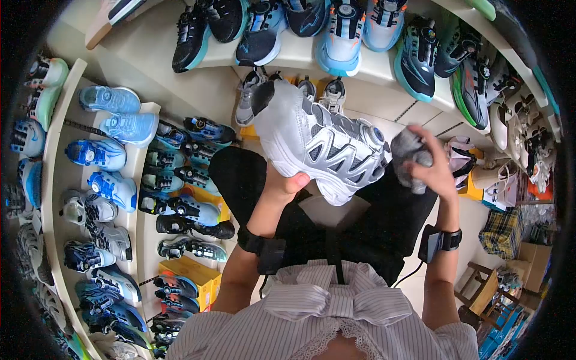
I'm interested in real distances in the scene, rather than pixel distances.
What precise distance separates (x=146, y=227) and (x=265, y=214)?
0.775 metres

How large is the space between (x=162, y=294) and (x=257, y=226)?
81.0 centimetres

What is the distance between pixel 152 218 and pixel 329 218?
0.802 meters

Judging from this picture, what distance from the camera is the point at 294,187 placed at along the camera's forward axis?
0.670ft

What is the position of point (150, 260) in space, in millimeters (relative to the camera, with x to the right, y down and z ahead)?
(-706, 392, 699)

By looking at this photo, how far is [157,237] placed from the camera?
74.5cm

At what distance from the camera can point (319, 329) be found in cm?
15.6

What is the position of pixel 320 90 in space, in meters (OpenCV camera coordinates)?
(0.143, -0.396, 0.705)

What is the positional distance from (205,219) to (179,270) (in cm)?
43.3

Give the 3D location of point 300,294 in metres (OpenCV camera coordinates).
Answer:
(0.017, 0.136, 0.198)

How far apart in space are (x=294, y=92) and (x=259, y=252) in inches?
9.53

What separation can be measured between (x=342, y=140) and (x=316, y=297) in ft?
0.622

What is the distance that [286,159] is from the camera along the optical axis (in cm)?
18.8

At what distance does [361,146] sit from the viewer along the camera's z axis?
0.202 m

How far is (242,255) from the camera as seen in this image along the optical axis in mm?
291

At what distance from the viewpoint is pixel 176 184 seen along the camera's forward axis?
2.328ft

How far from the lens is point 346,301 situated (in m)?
0.187

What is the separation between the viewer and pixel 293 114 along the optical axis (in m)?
0.157
